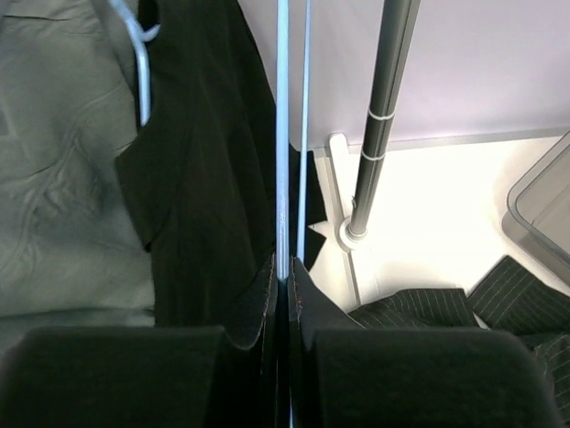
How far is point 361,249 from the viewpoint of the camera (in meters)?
0.54

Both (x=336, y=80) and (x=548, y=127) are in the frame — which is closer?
(x=336, y=80)

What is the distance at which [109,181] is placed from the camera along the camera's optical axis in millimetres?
367

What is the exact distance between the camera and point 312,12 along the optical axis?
16.13 inches

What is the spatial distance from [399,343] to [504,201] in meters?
0.65

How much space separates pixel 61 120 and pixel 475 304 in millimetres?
547

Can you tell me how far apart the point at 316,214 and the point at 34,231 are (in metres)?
0.39

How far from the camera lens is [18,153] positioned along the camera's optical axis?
27.0 cm

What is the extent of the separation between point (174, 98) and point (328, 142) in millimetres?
449

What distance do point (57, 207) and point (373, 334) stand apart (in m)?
0.34

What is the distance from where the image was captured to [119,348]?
3.3 cm

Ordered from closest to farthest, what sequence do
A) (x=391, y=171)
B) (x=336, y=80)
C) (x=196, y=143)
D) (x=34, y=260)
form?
(x=196, y=143), (x=34, y=260), (x=336, y=80), (x=391, y=171)

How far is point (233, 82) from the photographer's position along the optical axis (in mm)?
321

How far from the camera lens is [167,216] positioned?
7.48 inches

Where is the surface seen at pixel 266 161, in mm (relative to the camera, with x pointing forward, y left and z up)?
(445, 23, 65)

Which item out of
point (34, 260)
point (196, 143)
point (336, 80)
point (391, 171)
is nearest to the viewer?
point (196, 143)

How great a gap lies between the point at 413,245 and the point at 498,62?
0.29 metres

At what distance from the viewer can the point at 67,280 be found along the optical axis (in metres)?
0.32

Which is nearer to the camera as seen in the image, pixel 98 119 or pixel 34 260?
pixel 34 260

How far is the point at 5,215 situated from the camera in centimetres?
26.3

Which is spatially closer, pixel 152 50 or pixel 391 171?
pixel 152 50

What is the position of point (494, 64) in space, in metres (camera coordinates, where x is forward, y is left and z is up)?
(0.497, -0.295, 0.211)

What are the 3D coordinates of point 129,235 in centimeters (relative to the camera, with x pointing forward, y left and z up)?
(37.0, 16.0, -2.3)
